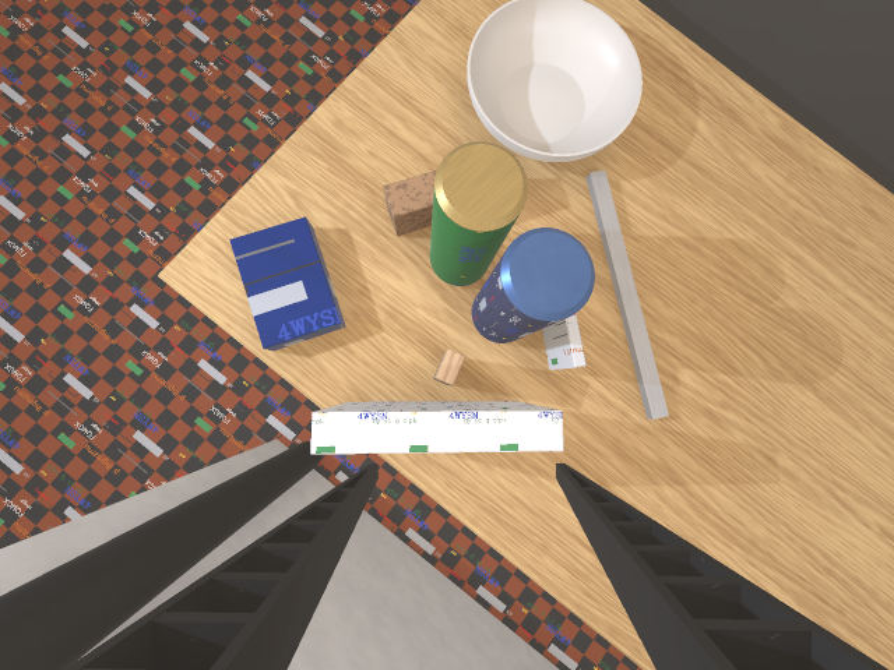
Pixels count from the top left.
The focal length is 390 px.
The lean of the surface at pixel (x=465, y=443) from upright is 90°.
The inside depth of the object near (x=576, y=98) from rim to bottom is 36 millimeters.
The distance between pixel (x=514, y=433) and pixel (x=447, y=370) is 68 millimeters.
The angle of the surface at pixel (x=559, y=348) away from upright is 0°.
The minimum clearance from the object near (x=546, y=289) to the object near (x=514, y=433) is 49 millimeters.
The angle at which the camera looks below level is 82°.
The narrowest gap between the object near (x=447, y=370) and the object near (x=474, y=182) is 61 millimeters.
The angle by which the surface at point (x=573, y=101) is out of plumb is 90°.
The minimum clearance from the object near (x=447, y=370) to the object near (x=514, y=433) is 14 millimeters.
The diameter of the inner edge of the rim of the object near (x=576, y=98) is 147 millimeters.
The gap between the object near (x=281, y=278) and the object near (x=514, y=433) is 61 millimeters.
